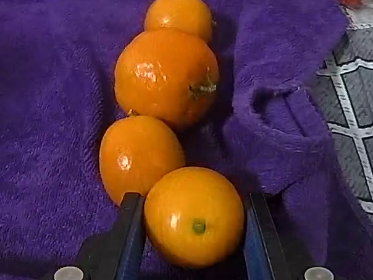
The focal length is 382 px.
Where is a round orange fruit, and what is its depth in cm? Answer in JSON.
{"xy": [195, 216], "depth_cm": 10.1}
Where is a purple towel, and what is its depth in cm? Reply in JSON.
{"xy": [2, 71], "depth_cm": 19.5}
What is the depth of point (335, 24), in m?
0.18
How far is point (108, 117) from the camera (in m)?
0.17
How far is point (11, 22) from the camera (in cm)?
22.1
